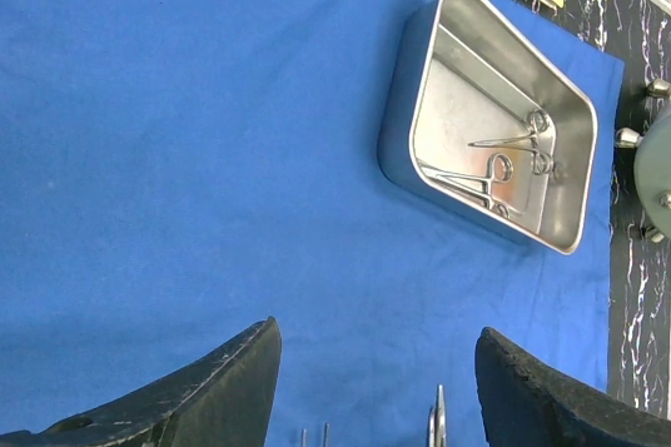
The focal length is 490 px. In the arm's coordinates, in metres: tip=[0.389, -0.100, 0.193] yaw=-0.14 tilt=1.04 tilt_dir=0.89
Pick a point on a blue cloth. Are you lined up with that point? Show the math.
Blue cloth: at (190, 189)
Where the gripper would land if it went straight down: (178, 294)
Error right in the image ≈ 0.008 m
Error up in the image ≈ 0.061 m
Image right, in the arm's axes = (cos(yaw), sin(yaw)) = (cos(-0.14), sin(-0.14)) = (0.990, -0.140)
Image up, in the arm's axes = (-sin(yaw), cos(yaw)) = (0.140, 0.990)
Move = error right · image right + error up · image up = 0.008 · (0.990, -0.140) + 0.061 · (0.140, 0.990) = (0.016, 0.059) m
Target = tip + move = (0.389, -0.100) + (0.016, 0.059) = (0.405, -0.041) m
Distance to move = √(0.016² + 0.059²) = 0.061 m
Lined up (within 0.02 m)? 0.061 ≥ 0.02, so no
